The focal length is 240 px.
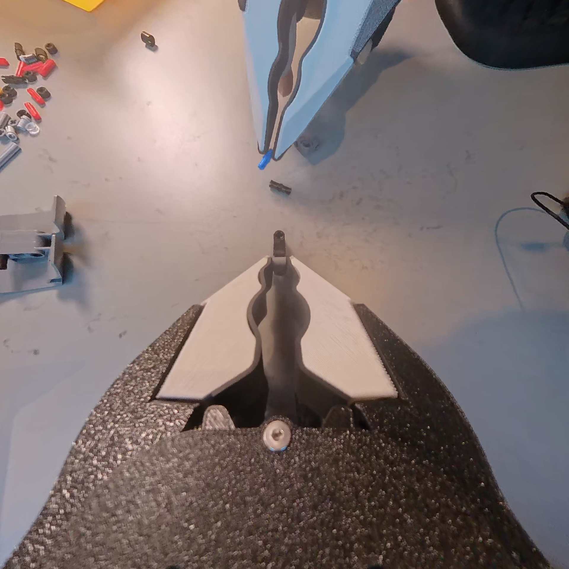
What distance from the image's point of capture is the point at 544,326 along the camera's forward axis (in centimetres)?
15.0

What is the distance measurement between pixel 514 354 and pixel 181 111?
0.292m

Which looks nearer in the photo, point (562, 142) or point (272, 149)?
point (272, 149)

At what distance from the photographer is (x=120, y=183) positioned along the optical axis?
6.88 inches

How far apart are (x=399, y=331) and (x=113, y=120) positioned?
265 millimetres

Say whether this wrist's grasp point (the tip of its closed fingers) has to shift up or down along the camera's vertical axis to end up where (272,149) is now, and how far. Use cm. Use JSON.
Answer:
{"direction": "up", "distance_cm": 7.8}

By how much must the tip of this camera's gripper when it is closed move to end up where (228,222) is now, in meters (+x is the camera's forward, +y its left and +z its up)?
(0.015, 0.039, 0.029)

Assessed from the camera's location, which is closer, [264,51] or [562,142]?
[264,51]

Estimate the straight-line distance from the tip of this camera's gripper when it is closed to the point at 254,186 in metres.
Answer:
0.066

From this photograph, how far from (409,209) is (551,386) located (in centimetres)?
13.6

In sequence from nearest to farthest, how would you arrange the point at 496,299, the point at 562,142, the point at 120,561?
the point at 120,561 → the point at 496,299 → the point at 562,142

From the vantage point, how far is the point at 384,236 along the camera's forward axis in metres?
0.166

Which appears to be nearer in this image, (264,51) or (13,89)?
(264,51)

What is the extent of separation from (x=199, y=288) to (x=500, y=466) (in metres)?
0.201

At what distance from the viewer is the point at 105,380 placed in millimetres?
140

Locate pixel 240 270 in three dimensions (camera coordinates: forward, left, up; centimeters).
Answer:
(15.9, 2.9, 0.9)

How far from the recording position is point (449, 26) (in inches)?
8.41

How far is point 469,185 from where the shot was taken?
0.176m

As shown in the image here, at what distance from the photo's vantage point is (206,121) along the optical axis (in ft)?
0.622

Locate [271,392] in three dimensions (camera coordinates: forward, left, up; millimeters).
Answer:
(140, 8, -63)

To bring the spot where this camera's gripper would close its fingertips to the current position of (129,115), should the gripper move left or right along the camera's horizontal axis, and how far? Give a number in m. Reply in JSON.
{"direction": "left", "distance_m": 0.123}

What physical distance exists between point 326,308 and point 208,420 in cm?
5.6

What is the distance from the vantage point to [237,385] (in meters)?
0.067

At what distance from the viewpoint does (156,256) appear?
0.528 ft

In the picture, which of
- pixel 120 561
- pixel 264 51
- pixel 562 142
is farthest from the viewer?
pixel 562 142

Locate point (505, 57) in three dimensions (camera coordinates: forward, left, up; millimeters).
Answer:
(200, -185, 190)

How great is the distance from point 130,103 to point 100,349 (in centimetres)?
19.2
